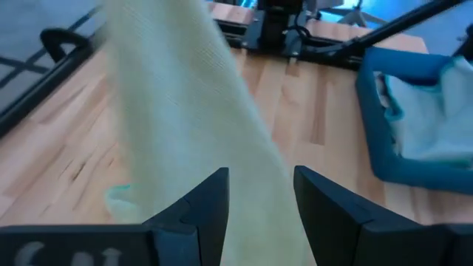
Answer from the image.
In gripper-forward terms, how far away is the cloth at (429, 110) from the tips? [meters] Approximately 0.289 meters.
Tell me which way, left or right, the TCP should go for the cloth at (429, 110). Right.
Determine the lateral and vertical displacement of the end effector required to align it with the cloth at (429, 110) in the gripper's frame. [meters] Right by 0.307 meters / down by 0.040 meters.
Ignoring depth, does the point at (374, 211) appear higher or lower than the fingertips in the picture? Lower.
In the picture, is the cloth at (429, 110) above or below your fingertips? Above.
